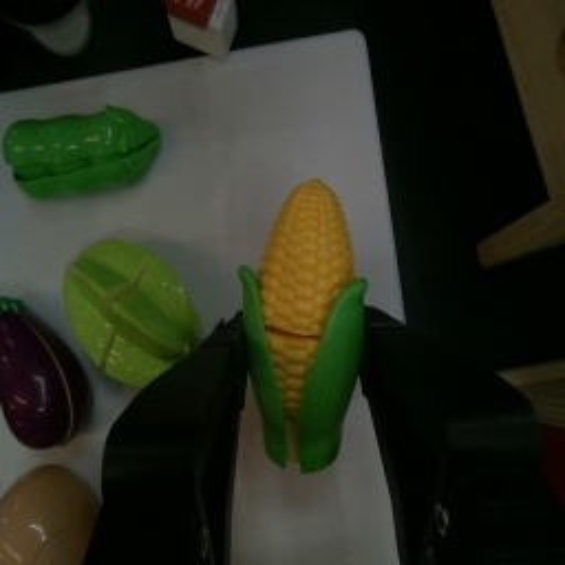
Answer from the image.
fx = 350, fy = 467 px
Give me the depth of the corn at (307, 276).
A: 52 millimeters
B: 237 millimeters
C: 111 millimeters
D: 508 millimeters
C
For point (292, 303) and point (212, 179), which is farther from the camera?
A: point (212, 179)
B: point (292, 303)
A
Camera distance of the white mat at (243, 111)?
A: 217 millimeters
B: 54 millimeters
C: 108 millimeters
A
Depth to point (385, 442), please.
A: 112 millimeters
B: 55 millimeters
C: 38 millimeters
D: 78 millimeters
A
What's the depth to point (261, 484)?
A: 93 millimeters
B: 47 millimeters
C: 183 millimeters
C
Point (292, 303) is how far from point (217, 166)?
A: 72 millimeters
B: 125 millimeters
B
